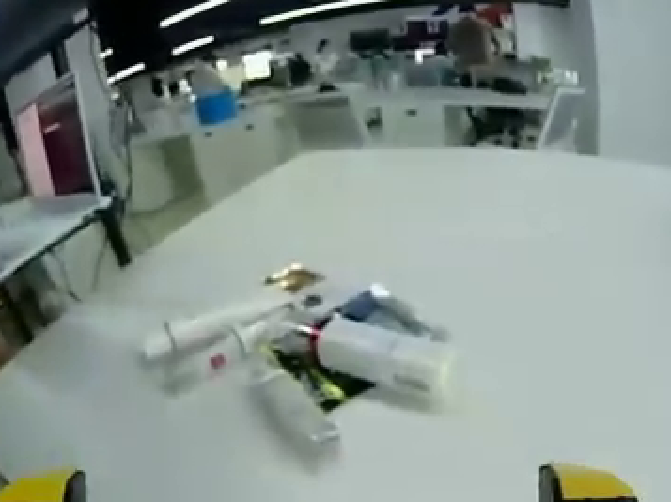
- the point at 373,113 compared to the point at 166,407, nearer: The point at 166,407
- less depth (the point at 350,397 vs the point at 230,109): The point at 350,397
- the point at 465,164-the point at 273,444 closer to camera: The point at 273,444
